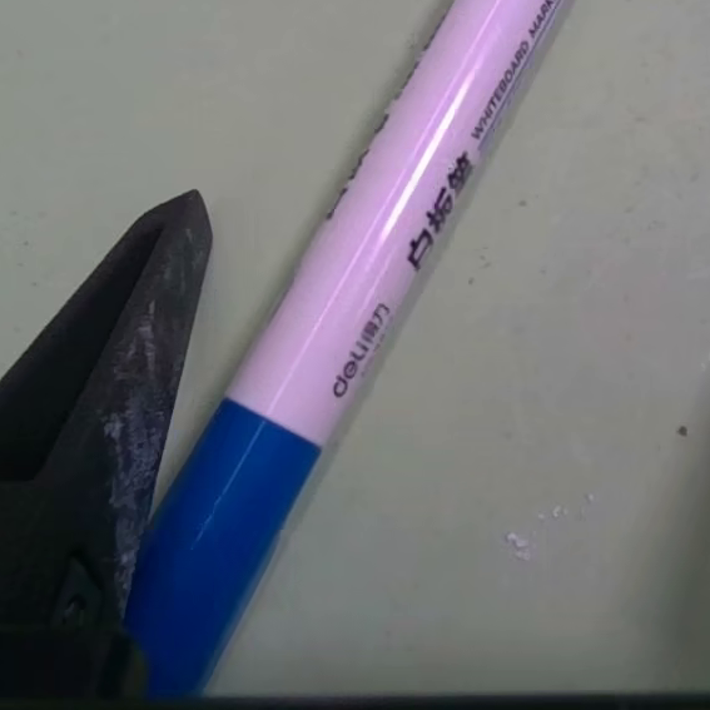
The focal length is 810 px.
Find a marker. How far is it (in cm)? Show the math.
Pixel: (385, 229)
Endpoints: (314, 237), (410, 289)
Apparent span = √((410 - 314)² + (289 - 237)²) = 109 px
Real span ≈ 1.4 cm
Distance from the camera = focal length · real span / apparent span = 810 · 1.4 / 109 = 10.4 cm
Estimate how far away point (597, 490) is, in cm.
10.8
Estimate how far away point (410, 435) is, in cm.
10.8
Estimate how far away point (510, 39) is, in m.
0.11
